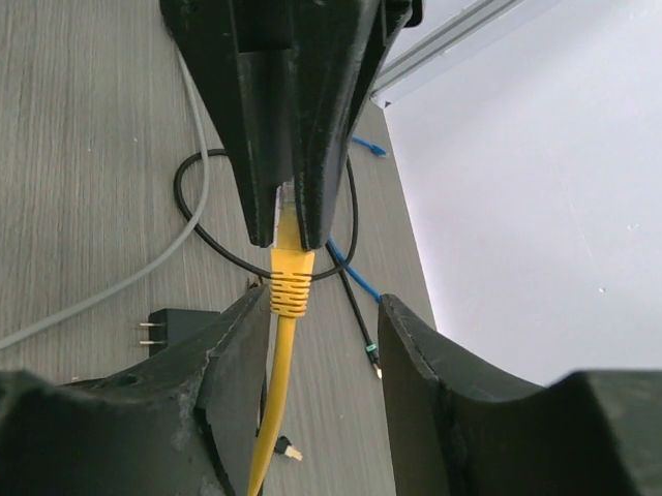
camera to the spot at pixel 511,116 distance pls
70.1 centimeters
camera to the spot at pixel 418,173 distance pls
78.8 centimeters
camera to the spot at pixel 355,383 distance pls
49.8 centimeters
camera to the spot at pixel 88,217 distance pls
32.8 centimeters
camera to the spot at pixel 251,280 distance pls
42.2 centimeters
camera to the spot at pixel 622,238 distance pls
58.0 centimeters
